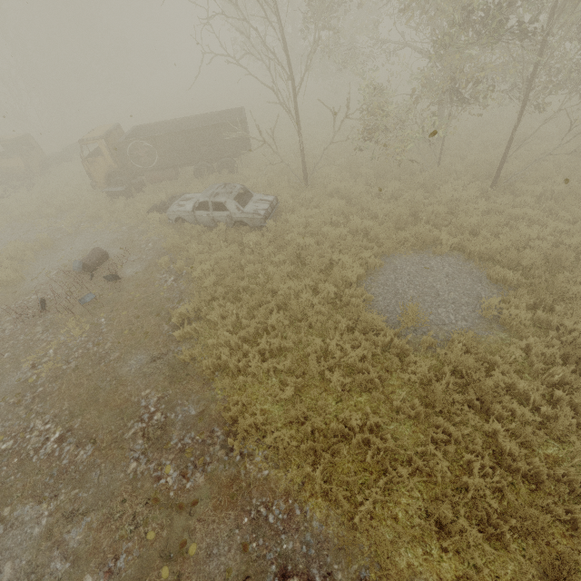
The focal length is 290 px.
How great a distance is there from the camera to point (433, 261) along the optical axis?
28.2 feet

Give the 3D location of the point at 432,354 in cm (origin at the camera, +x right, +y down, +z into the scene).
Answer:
(314, 141, 642)

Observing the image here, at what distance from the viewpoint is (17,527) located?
16.5ft

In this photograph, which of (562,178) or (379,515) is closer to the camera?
(379,515)

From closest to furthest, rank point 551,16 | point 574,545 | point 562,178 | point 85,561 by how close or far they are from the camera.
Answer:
point 574,545 < point 85,561 < point 551,16 < point 562,178

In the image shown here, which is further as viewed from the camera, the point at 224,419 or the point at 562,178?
the point at 562,178

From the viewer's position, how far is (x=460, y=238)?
8898 mm

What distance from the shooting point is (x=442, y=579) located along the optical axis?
396cm

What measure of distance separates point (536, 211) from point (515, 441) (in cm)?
751

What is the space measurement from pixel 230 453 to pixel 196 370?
84.2 inches

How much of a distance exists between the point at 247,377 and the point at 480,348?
4989mm

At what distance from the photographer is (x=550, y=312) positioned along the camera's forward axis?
6375 mm

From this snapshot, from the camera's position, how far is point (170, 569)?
4387 mm

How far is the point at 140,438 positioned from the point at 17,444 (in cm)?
273

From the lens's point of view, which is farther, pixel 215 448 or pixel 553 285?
pixel 553 285

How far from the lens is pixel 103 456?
573cm

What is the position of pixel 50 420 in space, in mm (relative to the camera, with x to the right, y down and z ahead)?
(-5321, 2887, 6438)

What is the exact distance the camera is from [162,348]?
296 inches

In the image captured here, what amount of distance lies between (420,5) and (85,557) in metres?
15.4

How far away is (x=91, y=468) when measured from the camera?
18.3 ft

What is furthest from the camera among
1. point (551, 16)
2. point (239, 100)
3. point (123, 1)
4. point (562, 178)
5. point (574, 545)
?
point (123, 1)
